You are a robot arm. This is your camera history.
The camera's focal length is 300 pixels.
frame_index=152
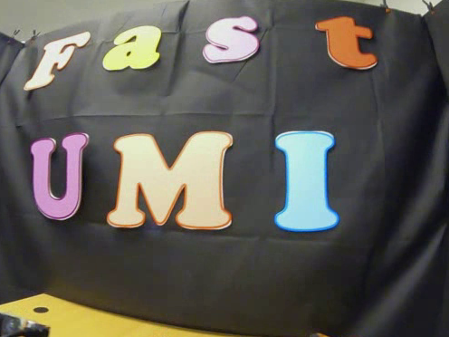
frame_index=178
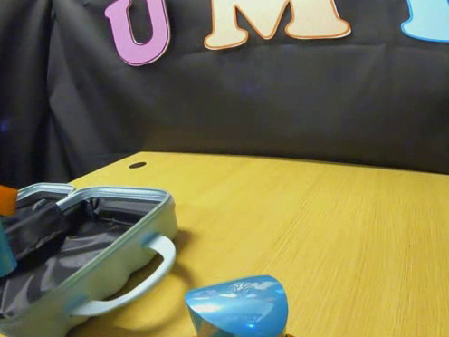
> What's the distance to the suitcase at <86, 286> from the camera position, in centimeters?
28.4
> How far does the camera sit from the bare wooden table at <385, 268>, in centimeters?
32.2
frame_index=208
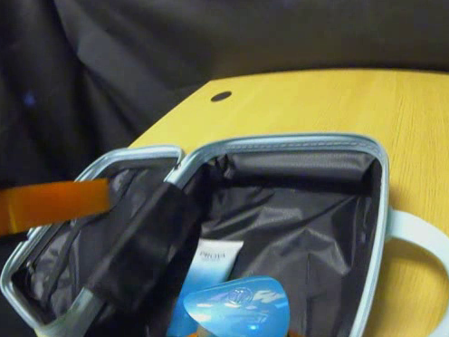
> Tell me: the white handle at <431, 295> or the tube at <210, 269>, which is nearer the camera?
white handle
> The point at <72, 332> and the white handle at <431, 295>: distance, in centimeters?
35.4
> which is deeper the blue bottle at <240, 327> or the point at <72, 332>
point at <72, 332>
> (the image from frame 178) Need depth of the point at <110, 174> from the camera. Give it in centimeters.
87.6
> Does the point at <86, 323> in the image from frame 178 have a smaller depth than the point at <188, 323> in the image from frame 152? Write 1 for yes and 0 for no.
1
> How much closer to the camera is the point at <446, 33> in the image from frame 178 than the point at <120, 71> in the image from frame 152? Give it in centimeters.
52.9
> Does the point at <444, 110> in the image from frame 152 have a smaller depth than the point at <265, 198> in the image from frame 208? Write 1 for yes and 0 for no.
0
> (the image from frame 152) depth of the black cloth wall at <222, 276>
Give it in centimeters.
76.1
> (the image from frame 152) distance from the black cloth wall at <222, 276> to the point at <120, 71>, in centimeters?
89.1
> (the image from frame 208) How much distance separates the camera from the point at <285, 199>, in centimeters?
35.4
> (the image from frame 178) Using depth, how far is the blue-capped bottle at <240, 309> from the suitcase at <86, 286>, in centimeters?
26.7
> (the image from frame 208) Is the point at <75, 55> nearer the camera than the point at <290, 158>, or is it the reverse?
point at <290, 158>
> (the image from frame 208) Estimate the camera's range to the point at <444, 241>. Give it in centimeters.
20.1
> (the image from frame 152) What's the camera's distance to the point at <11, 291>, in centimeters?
87.9
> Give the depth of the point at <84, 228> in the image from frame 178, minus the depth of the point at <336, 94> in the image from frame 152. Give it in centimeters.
-32.7
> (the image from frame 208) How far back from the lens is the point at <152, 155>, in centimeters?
45.2
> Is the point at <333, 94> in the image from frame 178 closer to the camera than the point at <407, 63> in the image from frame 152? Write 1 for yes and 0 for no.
1
